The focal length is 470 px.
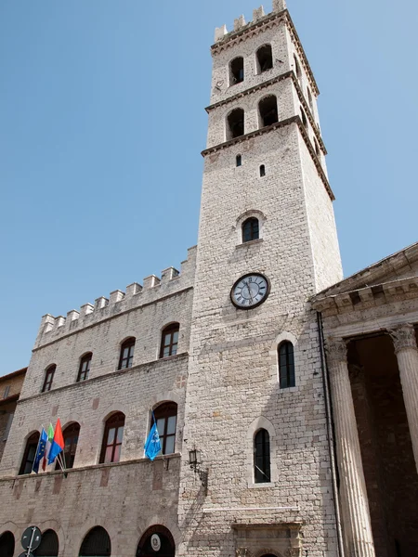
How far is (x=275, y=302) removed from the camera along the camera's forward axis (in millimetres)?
14883

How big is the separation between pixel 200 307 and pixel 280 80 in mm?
11451

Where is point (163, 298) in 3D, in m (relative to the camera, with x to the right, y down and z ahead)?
(-1.74, 0.77, 18.28)

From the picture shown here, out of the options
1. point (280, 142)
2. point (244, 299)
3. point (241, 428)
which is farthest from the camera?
point (280, 142)

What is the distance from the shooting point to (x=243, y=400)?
1369 centimetres

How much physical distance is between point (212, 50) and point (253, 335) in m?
17.7

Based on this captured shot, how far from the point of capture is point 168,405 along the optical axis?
15.7m

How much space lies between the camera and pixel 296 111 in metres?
19.8

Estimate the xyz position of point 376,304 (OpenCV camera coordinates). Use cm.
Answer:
(468, 71, 1322)

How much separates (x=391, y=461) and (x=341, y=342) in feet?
17.4

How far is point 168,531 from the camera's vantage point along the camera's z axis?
13484 mm

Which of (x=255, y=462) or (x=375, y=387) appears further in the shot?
(x=375, y=387)

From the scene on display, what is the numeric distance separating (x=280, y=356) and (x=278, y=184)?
6978mm

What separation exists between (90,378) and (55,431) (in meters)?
2.37

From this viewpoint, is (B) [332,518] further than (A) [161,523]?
No

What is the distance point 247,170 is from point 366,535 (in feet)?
43.4

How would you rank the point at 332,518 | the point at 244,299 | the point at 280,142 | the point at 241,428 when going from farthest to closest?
1. the point at 280,142
2. the point at 244,299
3. the point at 241,428
4. the point at 332,518

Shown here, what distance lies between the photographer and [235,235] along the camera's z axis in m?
17.5

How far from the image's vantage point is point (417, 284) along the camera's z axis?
12609 millimetres

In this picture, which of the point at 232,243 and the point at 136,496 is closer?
the point at 136,496

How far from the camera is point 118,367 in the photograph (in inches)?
723

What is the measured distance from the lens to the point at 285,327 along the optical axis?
14.2m

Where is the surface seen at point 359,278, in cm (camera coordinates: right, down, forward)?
(434, -1, 1362)
